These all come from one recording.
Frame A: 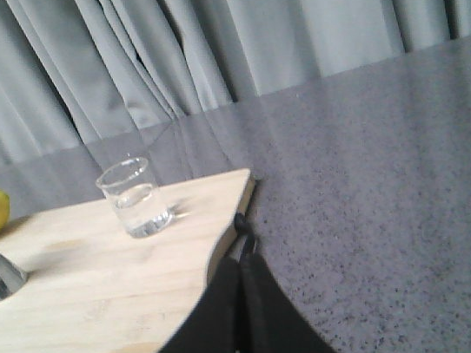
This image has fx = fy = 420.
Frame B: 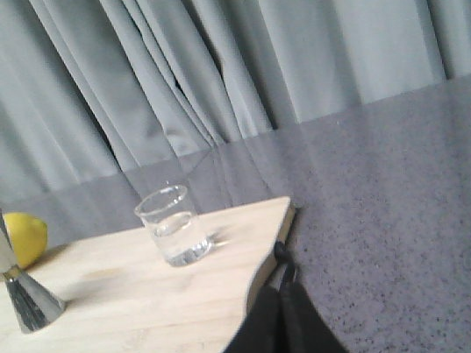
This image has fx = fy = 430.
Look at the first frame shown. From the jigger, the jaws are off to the right as seen in the photo.
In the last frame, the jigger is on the left.
